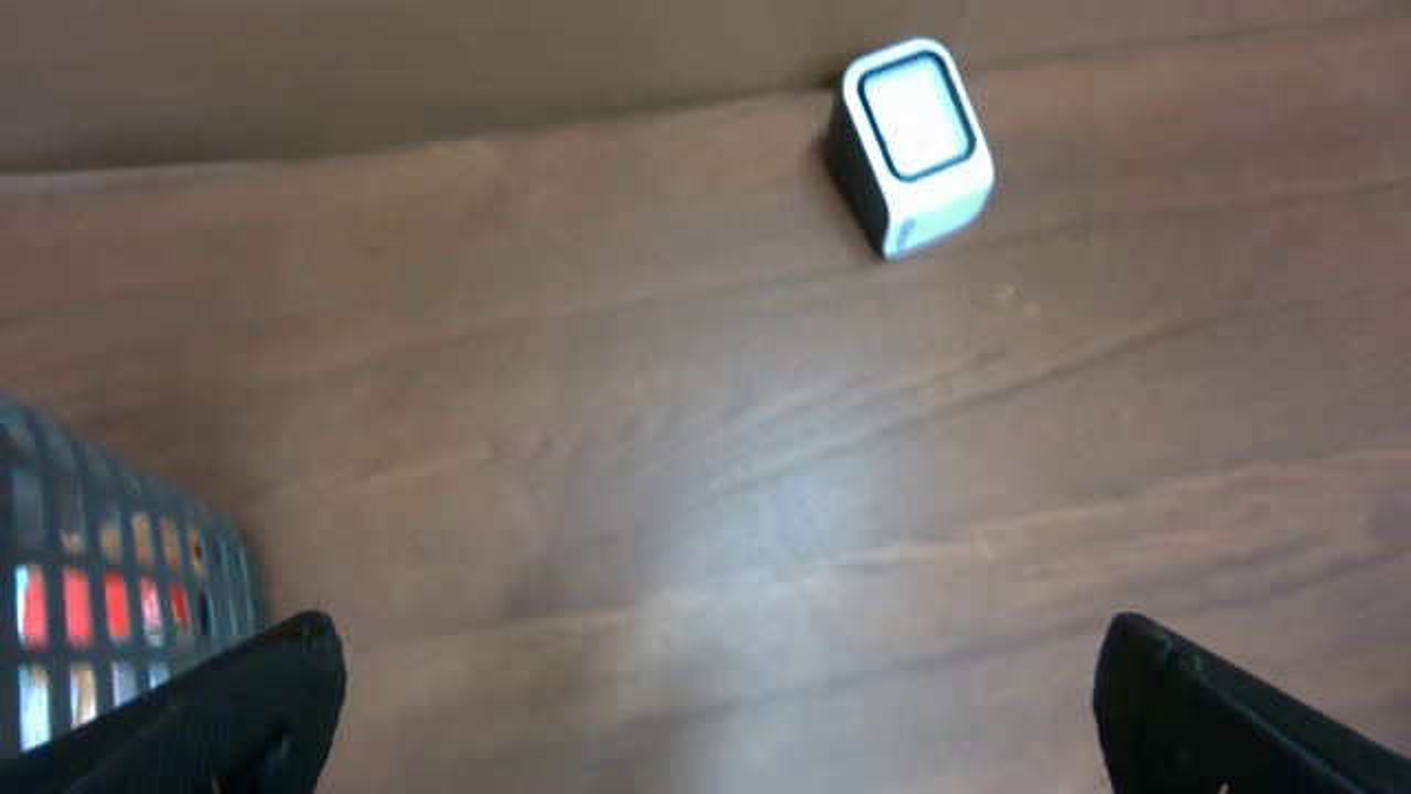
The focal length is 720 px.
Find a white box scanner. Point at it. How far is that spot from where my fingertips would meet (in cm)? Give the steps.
Where the fingertips would meet: pixel (700, 652), depth ≈ 9.5 cm
White box scanner: pixel (909, 153), depth ≈ 50.0 cm
Ahead = object depth - fingertip depth = 50.0 - 9.5 = 40.5 cm
Right of the fingertips ≈ 14.2 cm
Down from the fingertips ≈ -20.6 cm
Straight-line distance = √(ahead² + right² + down²) = √(40.5² + 14.2² + (-20.6)²) = 47.6 cm
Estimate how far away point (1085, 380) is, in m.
0.530
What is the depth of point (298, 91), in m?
0.521
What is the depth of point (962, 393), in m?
0.522
